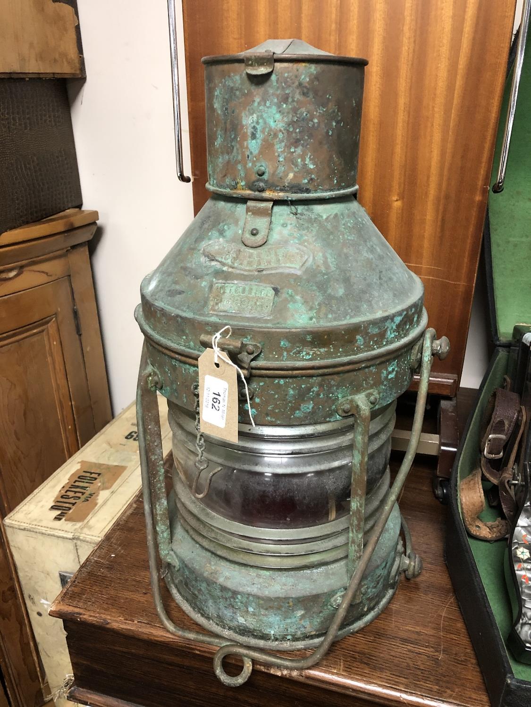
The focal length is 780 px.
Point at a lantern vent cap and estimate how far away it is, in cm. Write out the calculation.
Location: (286, 53)
Opposite edges: (204, 57), (366, 60)
Span in the image = √((366 - 204)² + (60 - 57)²) = 162 px
Actual span ≈ 14.5 cm
Depth = focal length · actual span / span in the image = 780 · 14.5 / 162 = 69.8 cm
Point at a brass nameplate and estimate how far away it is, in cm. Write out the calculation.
Location: (257, 257)
Opposite edges: (204, 253), (308, 260)
Span in the image = √((308 - 204)² + (260 - 253)²) = 104 px
Actual span ≈ 9.4 cm
Depth = focal length · actual span / span in the image = 780 · 9.4 / 104 = 70.5 cm
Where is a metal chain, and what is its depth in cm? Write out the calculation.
Location: (200, 452)
Opposite edges: (196, 383), (203, 497)
Span in the image = √((203 - 196)² + (497 - 383)²) = 114 px
Actual span ≈ 10.6 cm
Depth = focal length · actual span / span in the image = 780 · 10.6 / 114 = 72.5 cm
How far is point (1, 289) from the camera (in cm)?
104.8
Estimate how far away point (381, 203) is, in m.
0.908
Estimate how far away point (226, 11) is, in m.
0.867
